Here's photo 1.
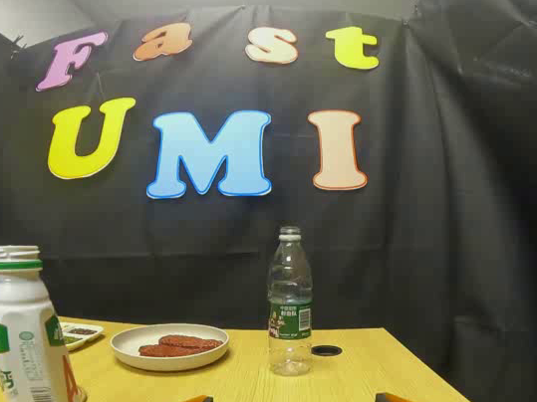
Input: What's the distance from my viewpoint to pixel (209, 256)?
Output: Looks like 894 millimetres.
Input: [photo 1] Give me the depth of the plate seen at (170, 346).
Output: I'd estimate 473 millimetres.
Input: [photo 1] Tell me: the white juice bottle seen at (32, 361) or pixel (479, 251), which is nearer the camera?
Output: The white juice bottle seen at (32, 361), by the look of it.
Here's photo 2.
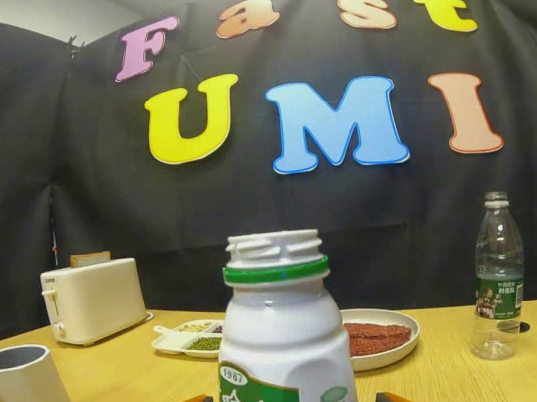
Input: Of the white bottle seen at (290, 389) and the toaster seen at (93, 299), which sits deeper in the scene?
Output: I'd go with the toaster.
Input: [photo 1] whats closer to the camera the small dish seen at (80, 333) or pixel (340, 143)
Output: The closer one is the small dish seen at (80, 333).
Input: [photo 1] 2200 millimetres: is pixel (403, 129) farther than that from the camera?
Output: No
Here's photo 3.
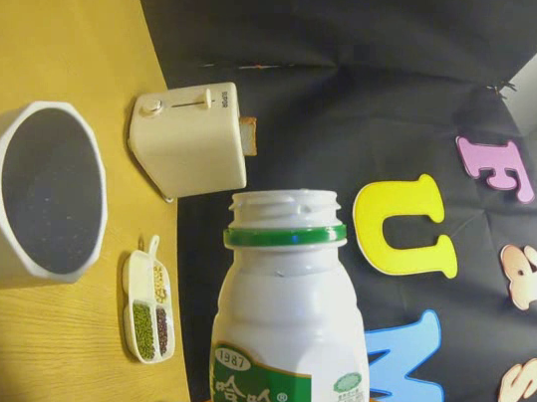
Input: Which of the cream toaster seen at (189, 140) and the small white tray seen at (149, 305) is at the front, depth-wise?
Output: The small white tray is closer to the camera.
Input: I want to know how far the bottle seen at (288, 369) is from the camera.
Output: It's 76 millimetres away.
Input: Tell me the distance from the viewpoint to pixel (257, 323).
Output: About 83 millimetres.
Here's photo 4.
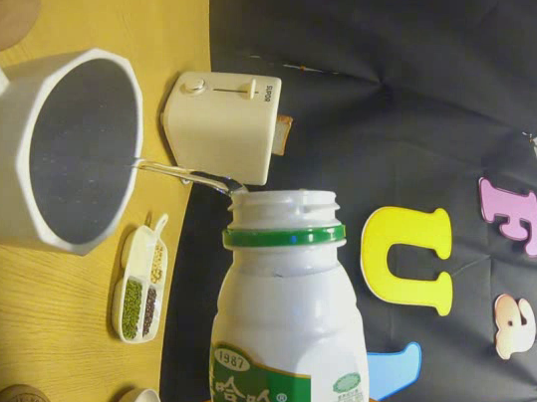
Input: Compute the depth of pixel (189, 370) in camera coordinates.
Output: Roughly 682 millimetres.
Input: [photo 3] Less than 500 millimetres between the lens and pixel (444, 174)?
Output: No
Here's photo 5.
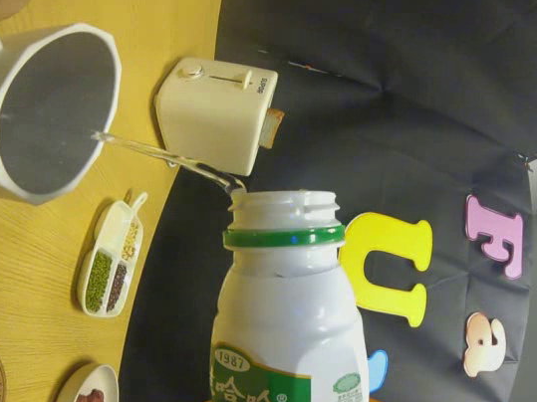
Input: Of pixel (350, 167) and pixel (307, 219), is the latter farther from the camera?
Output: No
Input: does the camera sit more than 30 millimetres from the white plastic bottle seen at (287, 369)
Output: Yes
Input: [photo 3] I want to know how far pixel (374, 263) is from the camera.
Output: 866 millimetres.
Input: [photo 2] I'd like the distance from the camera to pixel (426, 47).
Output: Pixel (426, 47) sits about 816 millimetres away.
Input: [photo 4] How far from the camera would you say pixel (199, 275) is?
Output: That's 806 millimetres.
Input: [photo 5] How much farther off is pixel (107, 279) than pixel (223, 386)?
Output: It's 334 millimetres farther away.
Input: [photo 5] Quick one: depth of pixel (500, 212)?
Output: Somewhere near 1173 millimetres.
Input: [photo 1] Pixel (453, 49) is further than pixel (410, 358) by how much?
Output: About 395 millimetres further away.
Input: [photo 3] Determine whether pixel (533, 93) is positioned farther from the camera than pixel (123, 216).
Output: Yes
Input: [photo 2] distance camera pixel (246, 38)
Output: It's about 1022 millimetres away.
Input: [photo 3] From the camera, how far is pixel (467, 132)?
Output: Somewhere near 1185 millimetres.
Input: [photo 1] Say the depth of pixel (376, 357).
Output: 445 millimetres.
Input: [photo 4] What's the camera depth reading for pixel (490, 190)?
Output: Around 1106 millimetres.
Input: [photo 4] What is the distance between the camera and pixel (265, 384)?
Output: 76 millimetres or so.
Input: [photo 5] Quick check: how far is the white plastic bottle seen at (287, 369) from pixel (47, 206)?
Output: Estimated: 307 millimetres.
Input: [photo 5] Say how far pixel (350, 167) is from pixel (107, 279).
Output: Roughly 852 millimetres in a straight line.
